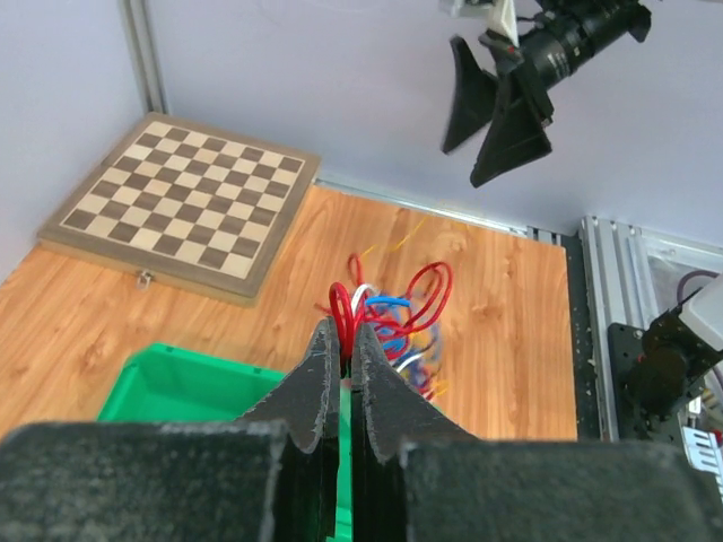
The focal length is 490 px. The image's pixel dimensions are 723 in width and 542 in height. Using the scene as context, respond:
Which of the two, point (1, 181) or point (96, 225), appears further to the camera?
point (96, 225)

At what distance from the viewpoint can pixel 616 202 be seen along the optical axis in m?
0.77

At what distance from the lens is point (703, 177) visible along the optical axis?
0.71m

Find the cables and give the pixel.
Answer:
(406, 312)

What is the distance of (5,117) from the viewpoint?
52.2 centimetres

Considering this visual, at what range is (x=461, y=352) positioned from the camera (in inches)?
23.89

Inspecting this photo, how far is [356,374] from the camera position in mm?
101

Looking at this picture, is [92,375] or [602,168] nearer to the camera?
[92,375]

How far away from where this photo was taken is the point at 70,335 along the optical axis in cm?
54.6

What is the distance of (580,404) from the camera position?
1.945ft

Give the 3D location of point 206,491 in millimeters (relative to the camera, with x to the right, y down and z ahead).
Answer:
(-10, 14, 31)

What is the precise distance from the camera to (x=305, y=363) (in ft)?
0.35

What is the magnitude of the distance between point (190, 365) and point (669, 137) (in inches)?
26.93

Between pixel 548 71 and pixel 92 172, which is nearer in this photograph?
pixel 548 71

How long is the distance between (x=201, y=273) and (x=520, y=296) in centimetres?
42.4

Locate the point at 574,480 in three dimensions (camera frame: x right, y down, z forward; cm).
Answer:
(1.4, 1.4, 3.2)

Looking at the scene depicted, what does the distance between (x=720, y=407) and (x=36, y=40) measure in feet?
2.99

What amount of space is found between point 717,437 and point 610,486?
0.70 m
